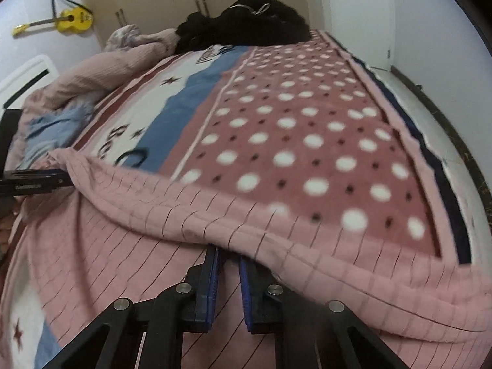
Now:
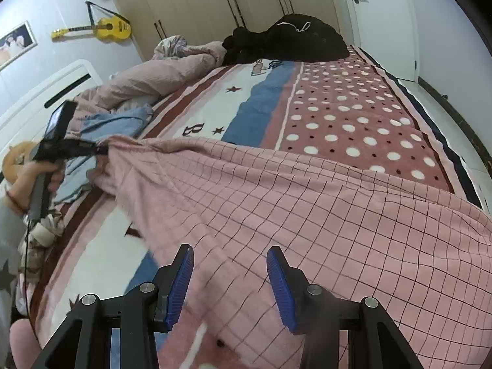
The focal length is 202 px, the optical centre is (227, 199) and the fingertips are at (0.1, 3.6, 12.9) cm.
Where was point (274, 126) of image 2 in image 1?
[194, 124]
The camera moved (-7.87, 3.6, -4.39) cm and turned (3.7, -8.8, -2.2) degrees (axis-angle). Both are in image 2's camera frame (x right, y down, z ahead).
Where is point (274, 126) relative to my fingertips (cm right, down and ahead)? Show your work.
Match in image 1: (194, 124)
Lens distortion: too large to triangulate
Depth ≈ 31.1 cm
Right of the camera ≈ 7.9 cm
Down from the camera ≈ -12.0 cm
From the fingertips = (right, down, depth) - fingertips = (7.9, -12.0, 31.1) - (0.1, 3.6, 12.9) = (7.8, -15.6, 18.2) cm
Would closing now pinch that exact spot? no
